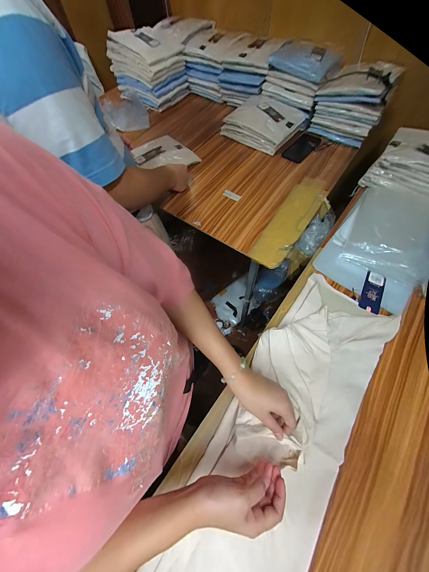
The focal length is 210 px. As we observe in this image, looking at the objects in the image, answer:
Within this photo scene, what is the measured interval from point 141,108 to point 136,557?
1.394 m

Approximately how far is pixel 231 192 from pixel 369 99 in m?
0.558

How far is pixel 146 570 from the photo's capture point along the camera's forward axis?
31.7cm

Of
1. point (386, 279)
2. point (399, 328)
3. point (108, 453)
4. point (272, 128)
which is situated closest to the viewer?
point (108, 453)

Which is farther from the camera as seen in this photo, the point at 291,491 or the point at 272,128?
the point at 272,128

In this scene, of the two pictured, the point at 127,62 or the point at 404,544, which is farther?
the point at 127,62

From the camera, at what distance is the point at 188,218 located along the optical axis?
670 mm

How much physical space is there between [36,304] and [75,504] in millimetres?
161

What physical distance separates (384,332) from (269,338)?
0.265 metres

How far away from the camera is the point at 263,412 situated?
33.0 cm

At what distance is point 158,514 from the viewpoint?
0.864ft

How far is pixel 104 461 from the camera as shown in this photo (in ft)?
0.603

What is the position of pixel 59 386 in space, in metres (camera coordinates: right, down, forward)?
(-0.116, 0.076, 0.156)

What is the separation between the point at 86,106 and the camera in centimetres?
33.4

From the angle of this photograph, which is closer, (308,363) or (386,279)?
(308,363)

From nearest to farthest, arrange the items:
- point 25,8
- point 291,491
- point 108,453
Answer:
point 108,453
point 25,8
point 291,491

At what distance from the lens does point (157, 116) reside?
102.0 centimetres

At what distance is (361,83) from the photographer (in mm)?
722

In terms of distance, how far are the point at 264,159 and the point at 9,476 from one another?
3.174 ft

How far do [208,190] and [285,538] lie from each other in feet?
2.843

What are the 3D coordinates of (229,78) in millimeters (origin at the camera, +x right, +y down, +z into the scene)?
(65, -905, 905)

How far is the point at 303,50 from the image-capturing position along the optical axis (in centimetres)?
85.7

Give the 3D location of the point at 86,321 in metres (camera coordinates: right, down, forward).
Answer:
(-0.102, 0.028, 0.166)
